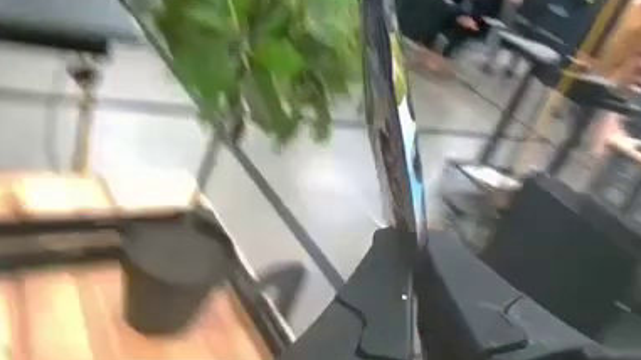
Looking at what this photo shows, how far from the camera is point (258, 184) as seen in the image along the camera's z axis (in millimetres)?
2702

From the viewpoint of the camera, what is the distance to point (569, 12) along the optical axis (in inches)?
107.52

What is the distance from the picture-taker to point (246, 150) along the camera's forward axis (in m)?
2.95

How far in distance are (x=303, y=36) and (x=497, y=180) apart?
121.07 inches

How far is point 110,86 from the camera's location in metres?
3.00

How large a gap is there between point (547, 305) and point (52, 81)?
2566 millimetres

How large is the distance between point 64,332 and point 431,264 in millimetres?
572

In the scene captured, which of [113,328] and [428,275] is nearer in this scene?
[428,275]

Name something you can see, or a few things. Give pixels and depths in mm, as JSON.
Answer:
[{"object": "thin tea sachet", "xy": [394, 93], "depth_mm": 104}]

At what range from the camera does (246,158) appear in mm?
2873

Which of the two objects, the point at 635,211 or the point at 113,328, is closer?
the point at 113,328

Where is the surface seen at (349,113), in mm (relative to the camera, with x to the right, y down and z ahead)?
(216, -490, 4006)

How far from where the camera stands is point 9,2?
851 millimetres

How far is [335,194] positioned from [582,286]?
4.164ft

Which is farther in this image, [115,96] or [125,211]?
[115,96]

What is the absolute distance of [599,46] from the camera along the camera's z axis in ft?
8.59

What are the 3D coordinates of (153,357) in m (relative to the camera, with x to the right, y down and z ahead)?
(-0.170, 0.182, 0.578)

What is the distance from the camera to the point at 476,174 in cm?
336.5
